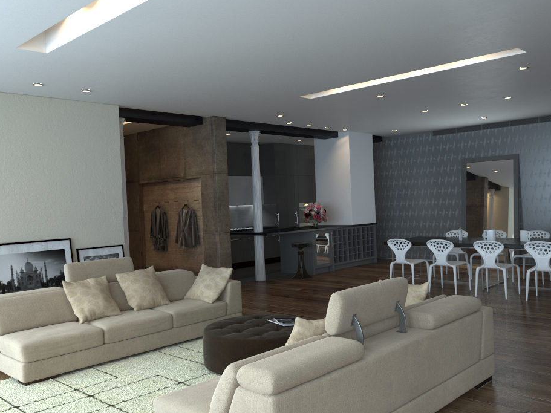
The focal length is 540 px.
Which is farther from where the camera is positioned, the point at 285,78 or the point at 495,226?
the point at 495,226

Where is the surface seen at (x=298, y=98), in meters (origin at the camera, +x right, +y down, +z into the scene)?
(0.33, -1.57, 7.80)

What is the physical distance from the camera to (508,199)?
36.8 feet

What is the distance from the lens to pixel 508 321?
20.6 feet

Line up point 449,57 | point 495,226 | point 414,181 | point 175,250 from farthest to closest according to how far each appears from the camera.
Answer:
point 414,181 → point 495,226 → point 175,250 → point 449,57

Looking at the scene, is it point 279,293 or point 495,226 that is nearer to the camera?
point 279,293

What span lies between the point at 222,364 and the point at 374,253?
332 inches

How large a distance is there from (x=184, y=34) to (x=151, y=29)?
306 mm

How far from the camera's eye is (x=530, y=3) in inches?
170

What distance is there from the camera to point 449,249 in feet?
26.7

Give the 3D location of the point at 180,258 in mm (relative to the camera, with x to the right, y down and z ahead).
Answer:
(-1765, 966, 9931)

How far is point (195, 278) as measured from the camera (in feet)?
21.7

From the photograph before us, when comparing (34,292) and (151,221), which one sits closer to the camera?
(34,292)

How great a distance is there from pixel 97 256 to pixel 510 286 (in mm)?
6337

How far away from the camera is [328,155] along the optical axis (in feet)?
40.1

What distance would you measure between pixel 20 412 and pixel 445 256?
20.4ft

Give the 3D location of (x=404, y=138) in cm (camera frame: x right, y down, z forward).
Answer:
(309, -164, 1292)

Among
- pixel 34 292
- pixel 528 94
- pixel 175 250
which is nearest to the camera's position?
pixel 34 292

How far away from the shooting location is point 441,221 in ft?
40.5

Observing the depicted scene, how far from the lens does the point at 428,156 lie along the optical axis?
41.0 ft

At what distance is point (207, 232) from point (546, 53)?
5689 millimetres

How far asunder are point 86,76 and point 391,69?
3499 millimetres

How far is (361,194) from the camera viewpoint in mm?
12131
